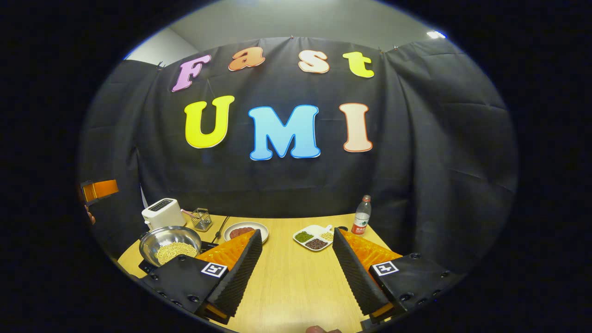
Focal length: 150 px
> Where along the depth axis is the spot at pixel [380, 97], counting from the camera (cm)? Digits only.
64.3
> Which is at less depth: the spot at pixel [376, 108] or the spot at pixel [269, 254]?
spot at pixel [269, 254]
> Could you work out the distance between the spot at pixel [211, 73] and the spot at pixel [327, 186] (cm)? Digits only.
100.5
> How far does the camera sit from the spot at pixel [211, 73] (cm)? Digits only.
58.5
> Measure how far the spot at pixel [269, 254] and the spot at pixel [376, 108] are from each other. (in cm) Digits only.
93.7
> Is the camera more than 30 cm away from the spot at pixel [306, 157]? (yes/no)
Yes
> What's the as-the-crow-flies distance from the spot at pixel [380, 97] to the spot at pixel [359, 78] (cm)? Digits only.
16.9
